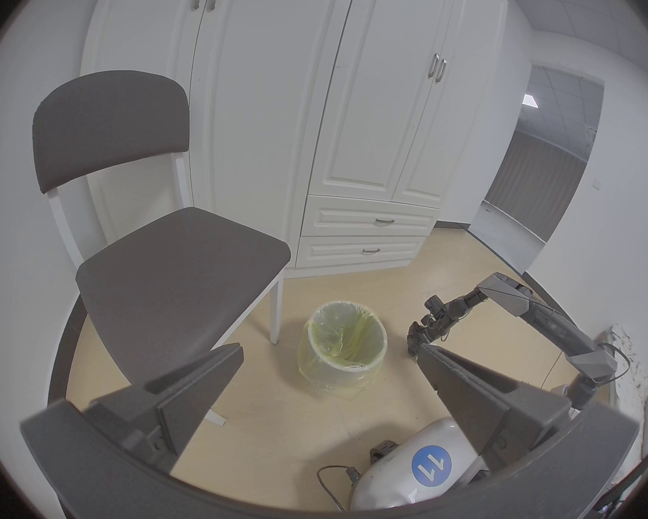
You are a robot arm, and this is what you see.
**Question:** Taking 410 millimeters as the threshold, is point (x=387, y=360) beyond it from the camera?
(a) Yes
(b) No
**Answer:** (a)

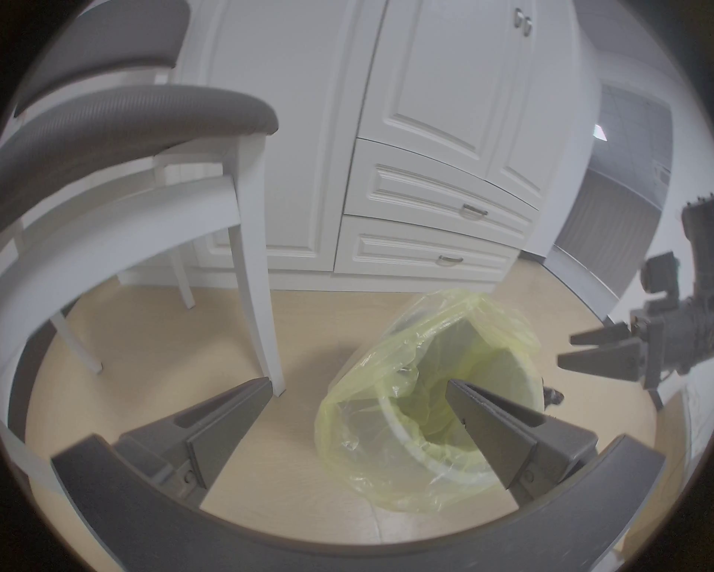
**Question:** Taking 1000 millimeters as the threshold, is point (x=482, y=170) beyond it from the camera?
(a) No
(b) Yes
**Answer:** (a)

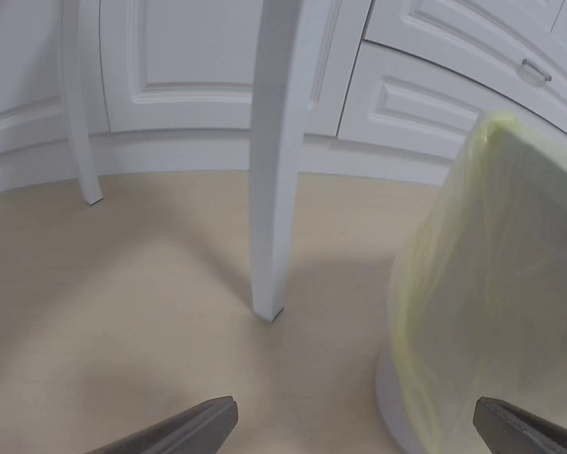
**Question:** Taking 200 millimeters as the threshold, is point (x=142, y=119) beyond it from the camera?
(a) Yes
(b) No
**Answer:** (a)

